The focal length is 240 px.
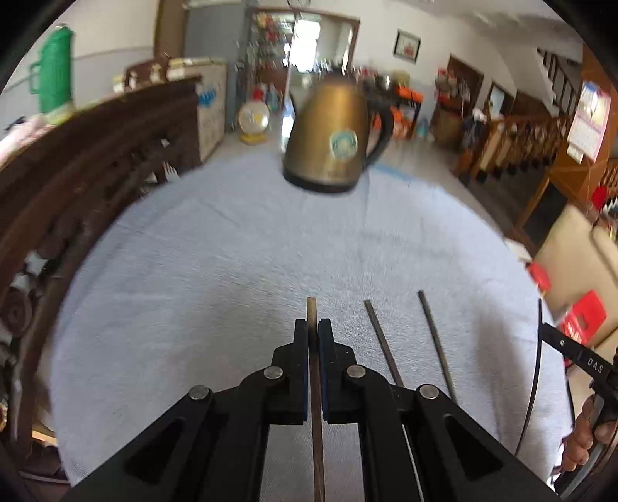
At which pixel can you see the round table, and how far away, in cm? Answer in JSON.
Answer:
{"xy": [232, 251], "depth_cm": 29.2}

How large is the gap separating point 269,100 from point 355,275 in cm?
402.7

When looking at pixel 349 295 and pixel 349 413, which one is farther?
pixel 349 295

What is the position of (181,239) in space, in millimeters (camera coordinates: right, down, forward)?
(-175, -36, 292)

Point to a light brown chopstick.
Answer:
[312, 309]

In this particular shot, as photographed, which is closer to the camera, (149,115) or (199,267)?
(199,267)

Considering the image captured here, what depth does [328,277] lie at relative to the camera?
285 mm

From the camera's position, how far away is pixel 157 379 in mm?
170

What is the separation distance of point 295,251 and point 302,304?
0.263 feet

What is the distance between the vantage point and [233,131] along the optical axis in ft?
7.513

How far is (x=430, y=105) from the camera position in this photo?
3380 mm

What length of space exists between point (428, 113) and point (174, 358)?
5128 mm

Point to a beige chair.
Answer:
(576, 247)

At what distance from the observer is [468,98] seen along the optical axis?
3.135 m

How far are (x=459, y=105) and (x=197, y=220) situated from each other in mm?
5424

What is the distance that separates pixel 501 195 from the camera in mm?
1961

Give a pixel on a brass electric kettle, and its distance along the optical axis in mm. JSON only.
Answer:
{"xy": [332, 139], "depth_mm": 348}

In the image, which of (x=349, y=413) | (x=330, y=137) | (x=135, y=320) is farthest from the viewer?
(x=330, y=137)

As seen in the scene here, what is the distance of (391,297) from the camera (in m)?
0.278

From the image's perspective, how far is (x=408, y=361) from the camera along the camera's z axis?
222 mm

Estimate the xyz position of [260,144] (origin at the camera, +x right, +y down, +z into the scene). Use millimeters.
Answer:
(-467, -1193, 2094)
